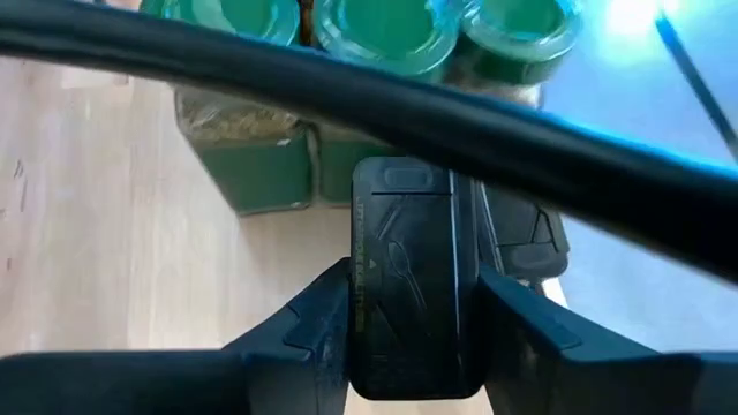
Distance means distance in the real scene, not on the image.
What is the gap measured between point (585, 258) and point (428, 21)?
21.5cm

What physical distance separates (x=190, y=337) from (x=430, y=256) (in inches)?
5.47

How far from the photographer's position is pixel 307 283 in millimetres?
186

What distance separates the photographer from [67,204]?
0.232 metres

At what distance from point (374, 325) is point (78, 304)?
213 mm

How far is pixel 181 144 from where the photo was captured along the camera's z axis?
25.5 centimetres

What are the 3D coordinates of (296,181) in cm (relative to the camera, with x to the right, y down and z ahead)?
(-3.3, -1.2, 16.3)

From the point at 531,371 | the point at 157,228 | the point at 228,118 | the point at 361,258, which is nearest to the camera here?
the point at 531,371

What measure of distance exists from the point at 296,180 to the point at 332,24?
2.90 inches

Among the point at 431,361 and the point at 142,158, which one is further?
the point at 142,158

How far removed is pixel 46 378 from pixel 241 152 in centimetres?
10.4

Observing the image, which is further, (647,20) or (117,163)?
(647,20)

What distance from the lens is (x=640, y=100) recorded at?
31.5 centimetres

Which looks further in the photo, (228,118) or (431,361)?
(228,118)

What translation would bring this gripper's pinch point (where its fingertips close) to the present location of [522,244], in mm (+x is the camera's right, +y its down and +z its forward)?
(36, -8, 7)

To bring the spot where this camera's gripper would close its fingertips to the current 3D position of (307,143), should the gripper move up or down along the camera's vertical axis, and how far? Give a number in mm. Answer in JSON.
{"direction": "up", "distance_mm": 43}

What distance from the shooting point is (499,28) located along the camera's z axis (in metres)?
0.115

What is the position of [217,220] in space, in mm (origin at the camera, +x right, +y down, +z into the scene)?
(-80, 6, 193)

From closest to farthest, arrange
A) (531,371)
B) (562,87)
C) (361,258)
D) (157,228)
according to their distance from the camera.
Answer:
(531,371) < (361,258) < (157,228) < (562,87)

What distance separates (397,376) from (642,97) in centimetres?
35.2

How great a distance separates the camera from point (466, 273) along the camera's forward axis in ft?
0.284

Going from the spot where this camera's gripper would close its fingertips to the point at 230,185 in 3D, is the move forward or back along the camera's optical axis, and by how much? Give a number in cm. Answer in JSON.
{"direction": "forward", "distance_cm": 4.8}

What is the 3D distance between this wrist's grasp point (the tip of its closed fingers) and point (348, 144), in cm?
5.0

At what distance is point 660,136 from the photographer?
30.2cm

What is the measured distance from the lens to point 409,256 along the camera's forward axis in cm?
8.7

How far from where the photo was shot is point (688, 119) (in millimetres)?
313

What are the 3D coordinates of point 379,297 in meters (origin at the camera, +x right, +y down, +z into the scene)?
(0.002, 0.020, 0.086)
